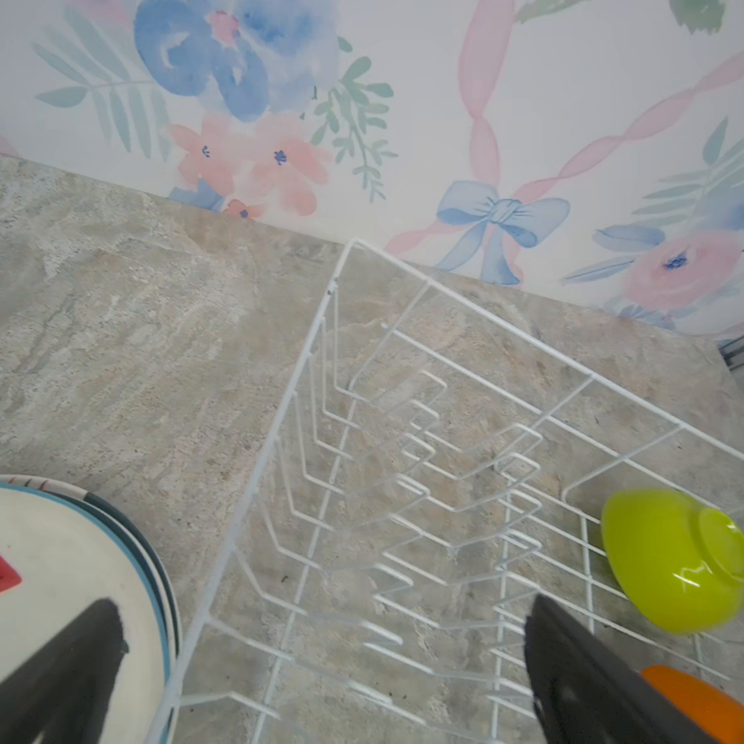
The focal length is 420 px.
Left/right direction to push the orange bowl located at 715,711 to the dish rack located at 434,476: left.
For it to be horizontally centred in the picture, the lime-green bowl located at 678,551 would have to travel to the left.
